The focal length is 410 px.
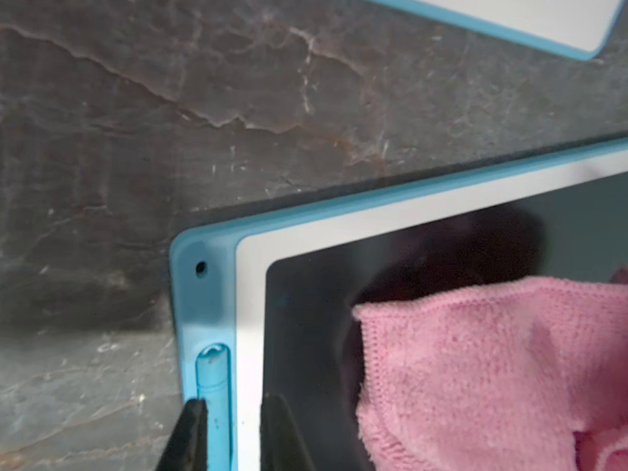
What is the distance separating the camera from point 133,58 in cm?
7.3

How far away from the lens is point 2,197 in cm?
7.1

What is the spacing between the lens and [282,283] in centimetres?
12.0

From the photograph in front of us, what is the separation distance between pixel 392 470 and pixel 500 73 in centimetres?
13.3

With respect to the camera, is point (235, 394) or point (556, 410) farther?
point (556, 410)

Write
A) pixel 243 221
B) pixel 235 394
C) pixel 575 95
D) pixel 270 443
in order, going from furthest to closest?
pixel 575 95 > pixel 235 394 > pixel 243 221 > pixel 270 443

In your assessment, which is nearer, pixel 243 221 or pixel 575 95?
pixel 243 221

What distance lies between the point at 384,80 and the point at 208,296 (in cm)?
7.0

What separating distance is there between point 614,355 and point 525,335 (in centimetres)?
3.6

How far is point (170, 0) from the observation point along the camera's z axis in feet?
0.236

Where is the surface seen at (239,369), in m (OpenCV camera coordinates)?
(-0.024, 0.038, 0.125)

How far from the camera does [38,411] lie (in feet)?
0.320

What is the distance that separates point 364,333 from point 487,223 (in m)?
0.056

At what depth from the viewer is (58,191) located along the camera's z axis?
7.6cm

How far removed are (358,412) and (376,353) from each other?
0.091 ft

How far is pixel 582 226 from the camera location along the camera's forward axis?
0.614 feet

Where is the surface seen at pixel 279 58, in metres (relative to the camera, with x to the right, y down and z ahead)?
(-0.008, -0.038, 0.090)

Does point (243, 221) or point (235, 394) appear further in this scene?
point (235, 394)

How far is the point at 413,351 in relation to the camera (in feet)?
0.486

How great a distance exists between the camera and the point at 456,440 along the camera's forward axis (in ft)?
0.515

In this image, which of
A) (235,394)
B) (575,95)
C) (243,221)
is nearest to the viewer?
(243,221)

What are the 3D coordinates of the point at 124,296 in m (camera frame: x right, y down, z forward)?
(-0.048, 0.015, 0.096)

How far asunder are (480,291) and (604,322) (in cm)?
4.7
